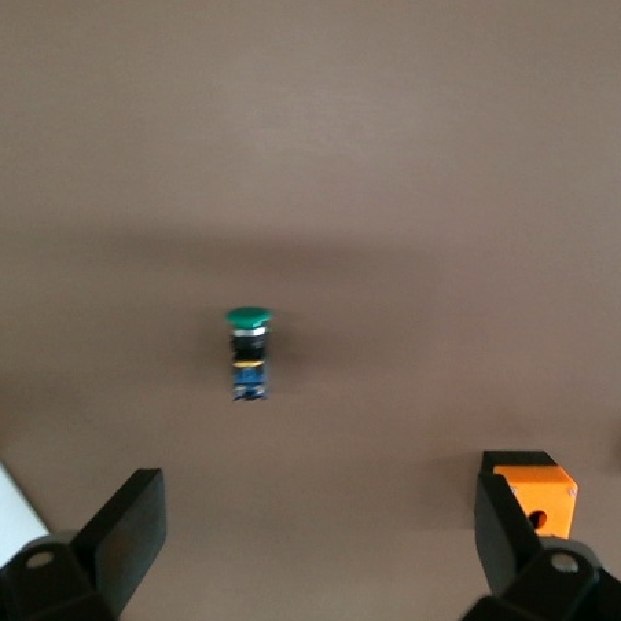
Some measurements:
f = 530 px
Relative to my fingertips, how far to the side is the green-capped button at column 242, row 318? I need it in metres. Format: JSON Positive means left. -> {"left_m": 0.089}
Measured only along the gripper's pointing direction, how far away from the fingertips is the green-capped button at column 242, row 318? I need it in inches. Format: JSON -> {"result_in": 11.9}
